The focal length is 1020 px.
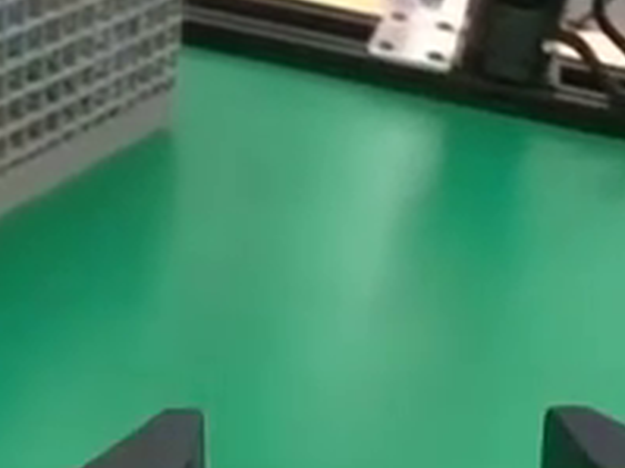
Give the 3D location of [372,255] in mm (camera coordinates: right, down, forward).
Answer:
(28, 11, 480)

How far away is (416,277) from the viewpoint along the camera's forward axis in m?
0.469

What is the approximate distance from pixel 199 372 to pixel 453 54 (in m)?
0.326

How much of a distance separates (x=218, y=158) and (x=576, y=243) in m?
0.188

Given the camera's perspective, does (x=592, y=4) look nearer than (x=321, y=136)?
No

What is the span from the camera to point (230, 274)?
1.487 feet

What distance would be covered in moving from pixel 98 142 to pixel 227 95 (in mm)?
112

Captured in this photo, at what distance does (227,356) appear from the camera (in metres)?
0.405

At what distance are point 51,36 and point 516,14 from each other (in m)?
0.289

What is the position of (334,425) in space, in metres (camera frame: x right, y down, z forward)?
(0.008, 0.072, 0.381)

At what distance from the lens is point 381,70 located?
2.089ft

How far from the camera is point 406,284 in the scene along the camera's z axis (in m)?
0.463

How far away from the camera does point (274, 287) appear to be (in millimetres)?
448

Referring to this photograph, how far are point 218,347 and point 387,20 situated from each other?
333mm

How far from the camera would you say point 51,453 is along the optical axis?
35.1 cm

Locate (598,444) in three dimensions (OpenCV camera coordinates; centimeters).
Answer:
(2.6, 2.0, 9.4)

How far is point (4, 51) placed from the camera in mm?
428

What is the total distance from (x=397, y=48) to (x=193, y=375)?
0.323 meters

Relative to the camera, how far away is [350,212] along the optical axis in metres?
0.510
